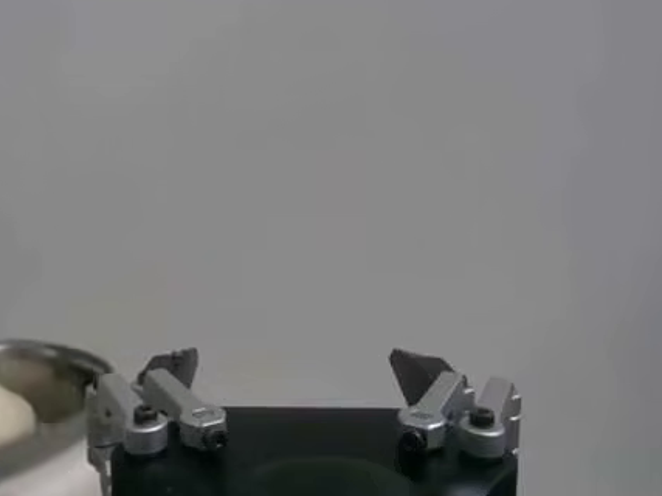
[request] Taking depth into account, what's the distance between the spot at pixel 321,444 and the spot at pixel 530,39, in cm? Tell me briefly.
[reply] Best guess: 48.4 centimeters.
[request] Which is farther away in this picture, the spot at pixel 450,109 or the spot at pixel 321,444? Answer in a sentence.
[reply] The more distant is the spot at pixel 450,109.
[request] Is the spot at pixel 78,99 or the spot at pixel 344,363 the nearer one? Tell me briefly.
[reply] The spot at pixel 344,363, I think.
